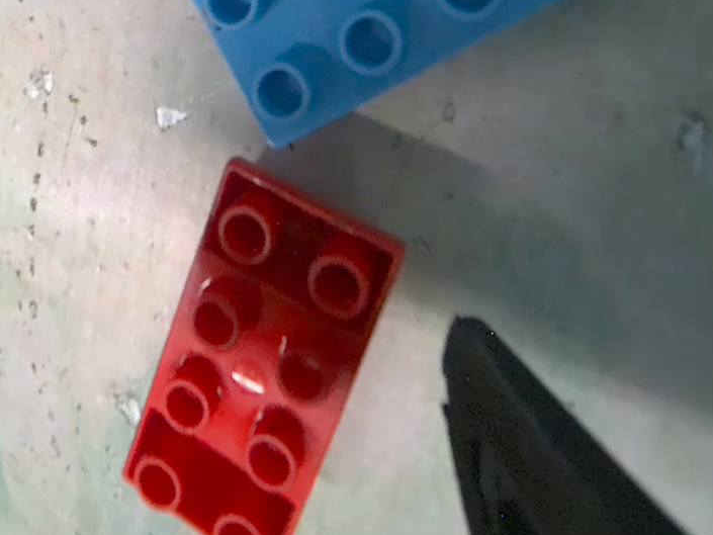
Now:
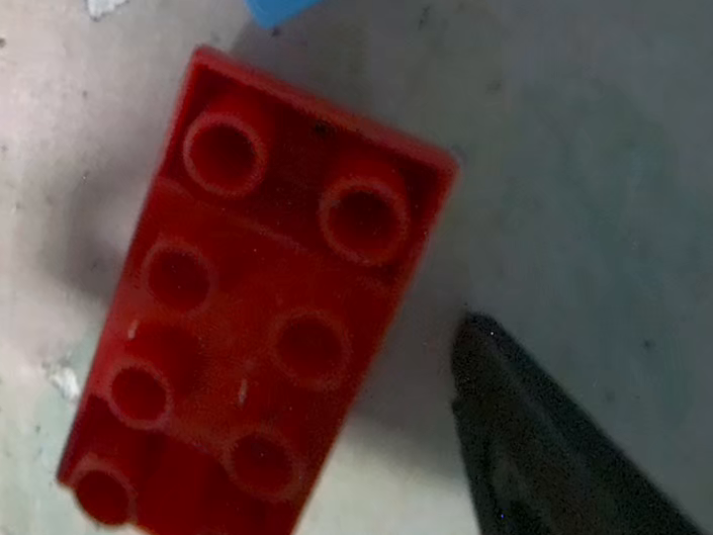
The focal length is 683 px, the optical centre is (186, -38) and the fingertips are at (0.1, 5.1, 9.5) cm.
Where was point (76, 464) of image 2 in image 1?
[138, 461]
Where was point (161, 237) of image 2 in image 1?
[201, 292]
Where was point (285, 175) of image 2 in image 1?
[288, 251]
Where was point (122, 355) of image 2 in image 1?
[174, 378]
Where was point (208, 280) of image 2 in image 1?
[232, 325]
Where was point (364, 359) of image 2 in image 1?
[341, 387]
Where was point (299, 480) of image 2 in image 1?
[295, 478]
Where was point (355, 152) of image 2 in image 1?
[333, 238]
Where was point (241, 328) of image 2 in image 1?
[255, 361]
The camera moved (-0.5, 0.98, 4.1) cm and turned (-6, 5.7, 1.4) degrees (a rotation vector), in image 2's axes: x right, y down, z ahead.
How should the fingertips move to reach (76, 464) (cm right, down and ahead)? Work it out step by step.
Same point in image 1: (138, 461)
Lens distortion: small, but non-square pixels can throw off triangulation
Depth by eye ≈ 9.1 cm
Right of the camera ≈ -1.5 cm
Down from the camera ≈ 6.2 cm
From the fingertips = (right, down, depth) - fingertips = (-1.5, 6.2, 9.1) - (0.1, 5.1, 9.5) = (-1.6, 1.1, -0.4) cm
If I closed now, would that point be between the fingertips? yes
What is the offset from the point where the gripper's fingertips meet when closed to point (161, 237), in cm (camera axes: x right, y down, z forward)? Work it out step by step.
Same point in image 1: (201, 292)
Lens distortion: small, but non-square pixels can throw off triangulation
Depth by eye ≈ 8.2 cm
Right of the camera ≈ -0.3 cm
Down from the camera ≈ 3.1 cm
From the fingertips = (right, down, depth) - fingertips = (-0.3, 3.1, 8.2) - (0.1, 5.1, 9.5) = (-0.4, -2.0, -1.3) cm
If I closed now, would that point be between the fingertips? no
